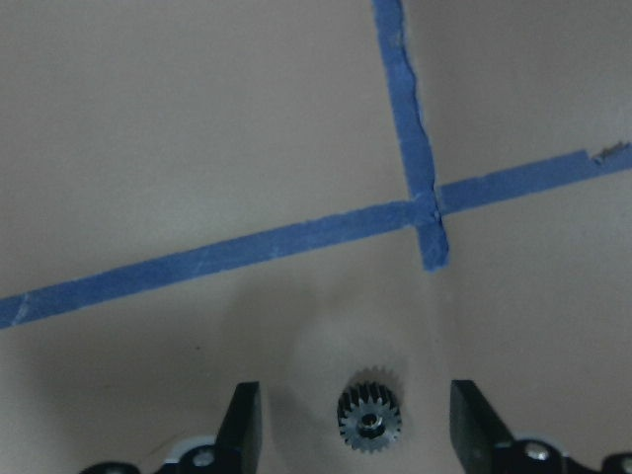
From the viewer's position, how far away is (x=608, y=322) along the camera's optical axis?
162mm

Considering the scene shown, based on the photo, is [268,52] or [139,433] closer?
[268,52]

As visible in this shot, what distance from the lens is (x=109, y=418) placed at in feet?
0.54

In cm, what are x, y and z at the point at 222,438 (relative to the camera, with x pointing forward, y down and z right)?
(11.8, 5.1, -2.5)

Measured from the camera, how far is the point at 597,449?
172 mm

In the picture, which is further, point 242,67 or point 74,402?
point 74,402

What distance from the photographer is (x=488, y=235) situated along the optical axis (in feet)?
0.51

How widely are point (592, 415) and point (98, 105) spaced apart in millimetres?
203

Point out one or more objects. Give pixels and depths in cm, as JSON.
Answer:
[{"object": "bearing gear", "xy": [366, 423], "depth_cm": 16.0}, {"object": "table", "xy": [148, 148], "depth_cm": 14.5}]

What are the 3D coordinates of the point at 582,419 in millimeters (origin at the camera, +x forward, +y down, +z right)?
(169, 67, 98)

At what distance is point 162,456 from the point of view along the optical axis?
0.547ft

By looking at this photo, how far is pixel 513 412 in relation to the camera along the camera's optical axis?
168 millimetres

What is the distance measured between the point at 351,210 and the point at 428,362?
6.1cm

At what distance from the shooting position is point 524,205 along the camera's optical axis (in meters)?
0.15

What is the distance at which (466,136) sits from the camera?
14.7 cm

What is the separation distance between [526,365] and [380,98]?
0.352 feet

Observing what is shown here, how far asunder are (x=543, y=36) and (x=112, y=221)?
0.489 feet
